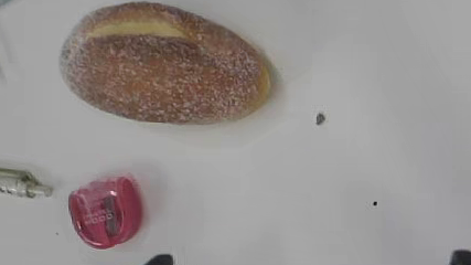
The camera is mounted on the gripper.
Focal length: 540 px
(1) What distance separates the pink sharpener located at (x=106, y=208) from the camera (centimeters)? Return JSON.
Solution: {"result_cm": 31.9}
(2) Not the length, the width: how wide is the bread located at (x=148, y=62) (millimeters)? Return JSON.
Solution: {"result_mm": 58}
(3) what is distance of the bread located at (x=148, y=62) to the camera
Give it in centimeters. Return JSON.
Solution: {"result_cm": 26.6}
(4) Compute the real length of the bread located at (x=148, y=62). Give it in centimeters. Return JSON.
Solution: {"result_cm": 11.1}
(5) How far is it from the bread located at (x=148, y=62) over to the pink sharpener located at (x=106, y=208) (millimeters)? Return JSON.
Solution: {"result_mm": 102}
